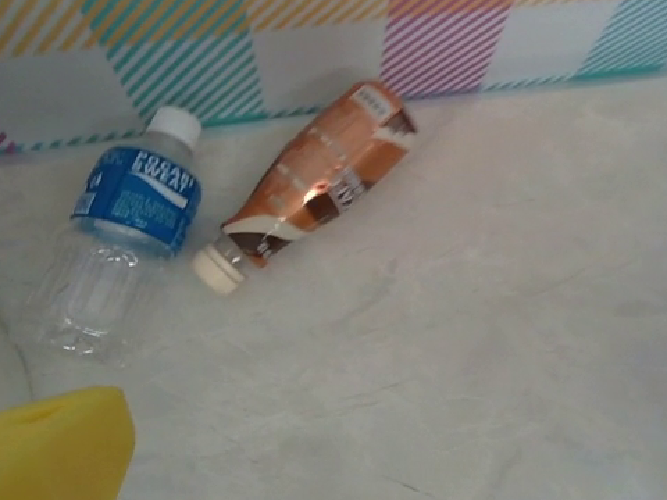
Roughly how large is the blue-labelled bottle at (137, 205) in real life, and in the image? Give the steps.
True span ≈ 15.5 cm
Edges: (66, 349), (184, 112)
Span in pixels = sqrt((184 - 66)^2 + (349 - 112)^2) = 265 px
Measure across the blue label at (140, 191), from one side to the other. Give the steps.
True span ≈ 4.5 cm
Edges: (129, 226), (154, 152)
Span in pixels = sqrt((154 - 129)^2 + (226 - 152)^2) = 78 px
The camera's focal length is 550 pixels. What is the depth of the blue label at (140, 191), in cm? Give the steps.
Depth = focal length * true span / span in pixels = 550 * 4.5 / 78 = 31.7 cm
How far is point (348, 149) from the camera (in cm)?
34.0
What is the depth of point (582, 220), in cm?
40.2
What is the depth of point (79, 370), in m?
0.323
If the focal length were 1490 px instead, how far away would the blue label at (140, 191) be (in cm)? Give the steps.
Depth = focal length * true span / span in pixels = 1490 * 4.5 / 78 = 86.0 cm
